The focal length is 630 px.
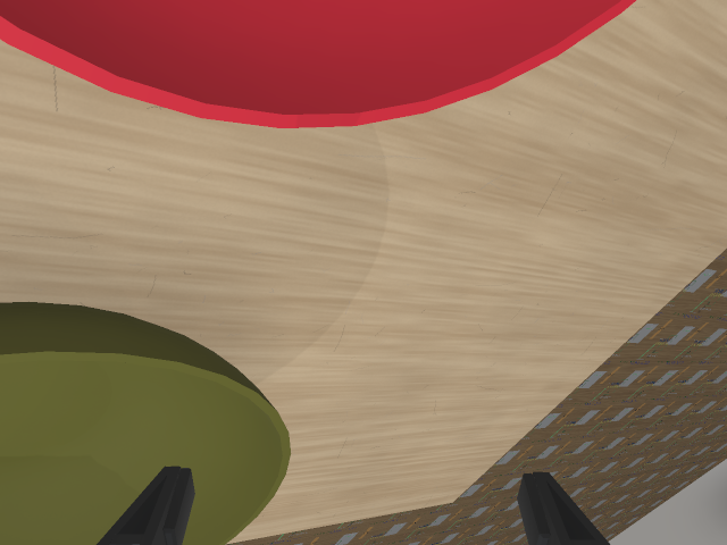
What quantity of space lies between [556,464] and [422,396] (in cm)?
266.0

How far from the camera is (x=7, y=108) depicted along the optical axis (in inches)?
5.78

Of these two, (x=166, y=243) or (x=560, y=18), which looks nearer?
(x=560, y=18)

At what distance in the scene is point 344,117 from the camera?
0.404ft

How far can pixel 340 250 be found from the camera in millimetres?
228

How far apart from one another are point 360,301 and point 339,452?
0.13m

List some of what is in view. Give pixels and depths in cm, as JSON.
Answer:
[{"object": "bowl", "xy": [124, 426], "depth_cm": 24.7}]

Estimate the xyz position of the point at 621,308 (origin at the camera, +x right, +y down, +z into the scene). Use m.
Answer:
(0.146, 0.020, 0.357)

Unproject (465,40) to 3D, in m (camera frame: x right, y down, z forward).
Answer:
(0.022, -0.049, 0.134)

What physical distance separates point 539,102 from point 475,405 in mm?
215

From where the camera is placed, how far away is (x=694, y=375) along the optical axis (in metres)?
2.58

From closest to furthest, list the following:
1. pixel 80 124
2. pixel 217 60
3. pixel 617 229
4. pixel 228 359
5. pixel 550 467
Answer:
1. pixel 217 60
2. pixel 80 124
3. pixel 228 359
4. pixel 617 229
5. pixel 550 467

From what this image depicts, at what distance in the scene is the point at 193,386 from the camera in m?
0.23

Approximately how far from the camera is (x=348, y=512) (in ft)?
1.40

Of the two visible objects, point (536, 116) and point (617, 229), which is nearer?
point (536, 116)

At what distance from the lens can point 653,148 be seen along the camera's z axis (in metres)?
0.26

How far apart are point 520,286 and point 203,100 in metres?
0.22

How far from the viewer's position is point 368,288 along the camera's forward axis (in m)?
0.25
